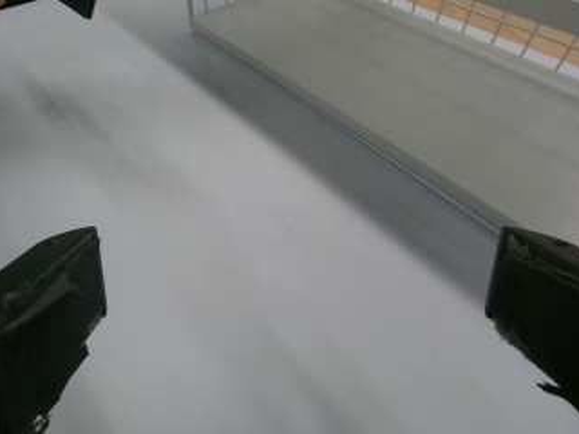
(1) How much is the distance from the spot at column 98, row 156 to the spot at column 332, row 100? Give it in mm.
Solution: 162 mm.
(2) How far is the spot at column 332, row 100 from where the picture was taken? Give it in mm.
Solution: 272 mm.
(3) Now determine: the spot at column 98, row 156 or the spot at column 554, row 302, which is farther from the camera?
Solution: The spot at column 98, row 156.
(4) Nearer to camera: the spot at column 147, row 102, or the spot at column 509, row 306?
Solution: The spot at column 509, row 306.
